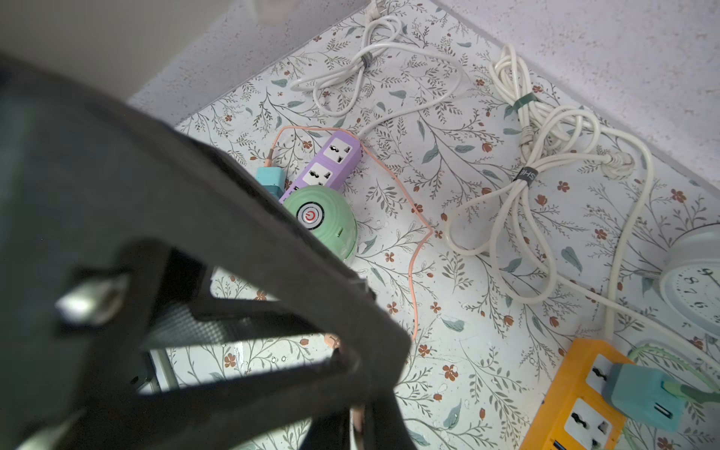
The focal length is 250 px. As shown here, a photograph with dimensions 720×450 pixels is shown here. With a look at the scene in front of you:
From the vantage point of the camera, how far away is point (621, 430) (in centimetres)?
24.4

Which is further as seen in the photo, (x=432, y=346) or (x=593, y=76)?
(x=593, y=76)

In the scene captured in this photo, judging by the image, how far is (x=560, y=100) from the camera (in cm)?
41.8

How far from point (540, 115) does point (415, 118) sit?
18.5 centimetres

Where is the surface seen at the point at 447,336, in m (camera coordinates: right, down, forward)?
(0.113, 0.134, 0.312)

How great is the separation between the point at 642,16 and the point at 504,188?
283mm

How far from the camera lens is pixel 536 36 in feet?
1.469

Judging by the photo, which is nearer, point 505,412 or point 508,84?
point 505,412

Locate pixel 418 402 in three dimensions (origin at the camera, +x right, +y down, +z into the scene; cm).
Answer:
(7.1, 19.7, 29.1)

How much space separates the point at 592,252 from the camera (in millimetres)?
332

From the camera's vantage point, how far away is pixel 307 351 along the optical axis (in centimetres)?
31.8

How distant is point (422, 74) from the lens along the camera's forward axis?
18.18 inches

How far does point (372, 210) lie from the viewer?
377 mm

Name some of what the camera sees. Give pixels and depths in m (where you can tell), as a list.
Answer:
- purple power strip (331, 163): 0.375 m
- pink cable (410, 275)

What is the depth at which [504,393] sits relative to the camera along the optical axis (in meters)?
0.288

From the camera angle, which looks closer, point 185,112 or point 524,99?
point 524,99

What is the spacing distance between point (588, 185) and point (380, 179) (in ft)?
0.990

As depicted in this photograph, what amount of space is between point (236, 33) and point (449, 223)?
518mm
